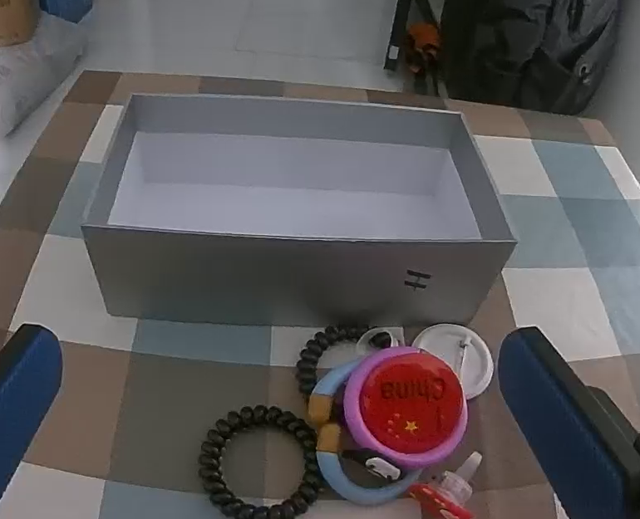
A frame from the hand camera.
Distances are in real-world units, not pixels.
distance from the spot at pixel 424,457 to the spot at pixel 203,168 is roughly 19.5 centimeters
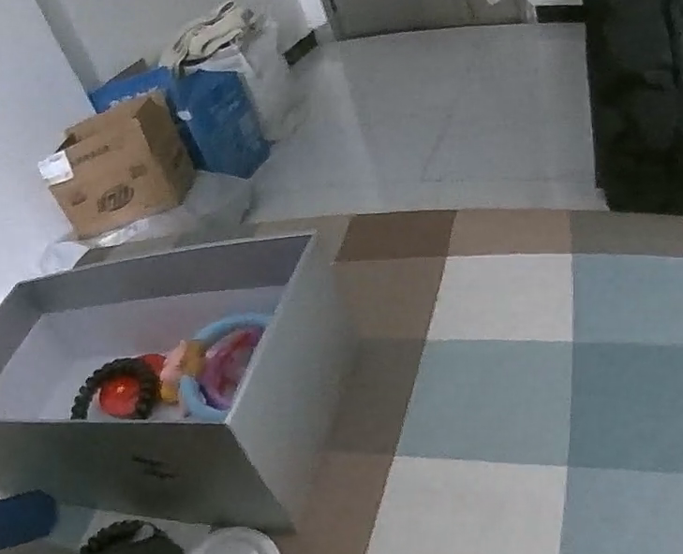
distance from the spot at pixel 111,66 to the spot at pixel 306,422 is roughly 150.9 centimeters
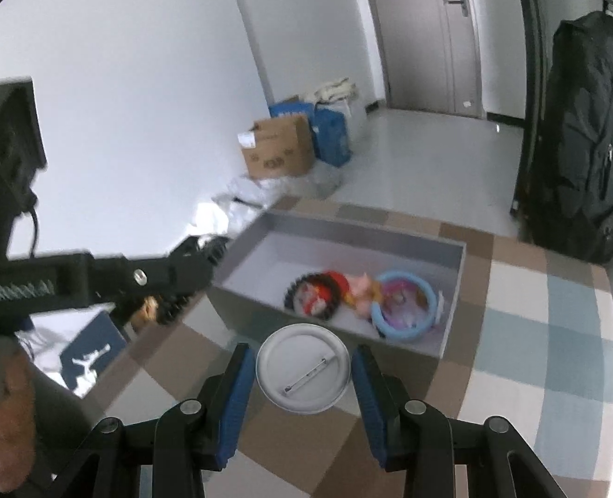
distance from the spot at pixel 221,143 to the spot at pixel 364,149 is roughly 84.6 centimeters
